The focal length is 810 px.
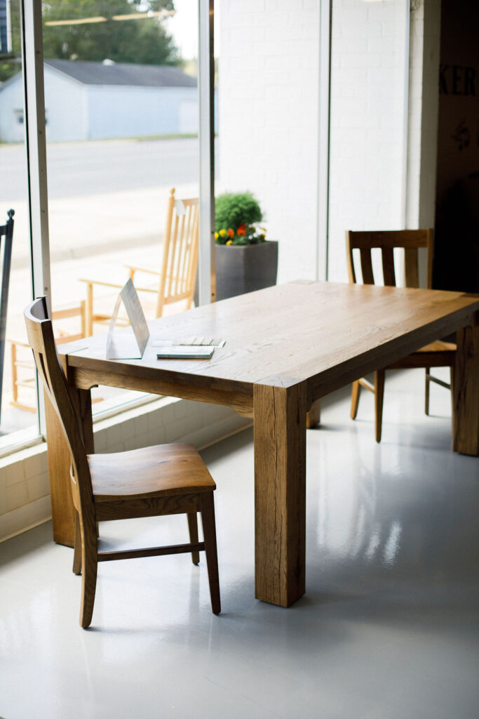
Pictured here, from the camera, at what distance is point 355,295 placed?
3.75 metres

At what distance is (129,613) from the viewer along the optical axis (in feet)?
8.37

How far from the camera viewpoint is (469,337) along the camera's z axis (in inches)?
148

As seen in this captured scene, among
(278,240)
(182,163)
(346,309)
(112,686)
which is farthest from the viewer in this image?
(278,240)

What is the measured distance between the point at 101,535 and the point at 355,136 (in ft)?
10.6

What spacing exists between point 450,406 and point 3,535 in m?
2.70

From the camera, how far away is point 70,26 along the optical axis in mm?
3297

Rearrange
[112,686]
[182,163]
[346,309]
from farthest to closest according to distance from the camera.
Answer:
[182,163] > [346,309] > [112,686]

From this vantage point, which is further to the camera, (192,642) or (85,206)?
(85,206)

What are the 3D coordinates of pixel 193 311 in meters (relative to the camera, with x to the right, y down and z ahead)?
(-0.19, -0.20, 3.41)

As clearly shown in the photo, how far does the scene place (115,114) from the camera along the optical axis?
367 cm

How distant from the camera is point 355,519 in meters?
3.23

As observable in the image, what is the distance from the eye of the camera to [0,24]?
2.87m

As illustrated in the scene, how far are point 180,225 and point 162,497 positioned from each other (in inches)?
79.6

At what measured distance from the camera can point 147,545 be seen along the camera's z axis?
301 cm

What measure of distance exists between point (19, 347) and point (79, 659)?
1.32 meters

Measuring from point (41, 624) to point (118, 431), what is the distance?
1158 millimetres

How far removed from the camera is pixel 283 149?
478 cm

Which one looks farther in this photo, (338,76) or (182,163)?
(338,76)

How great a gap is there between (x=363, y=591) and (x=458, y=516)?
73 centimetres

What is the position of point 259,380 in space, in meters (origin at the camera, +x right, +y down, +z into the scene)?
(0.06, 0.06, 2.41)

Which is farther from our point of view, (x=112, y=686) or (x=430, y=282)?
(x=430, y=282)

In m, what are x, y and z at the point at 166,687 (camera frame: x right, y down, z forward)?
(-0.20, 0.88, 2.17)
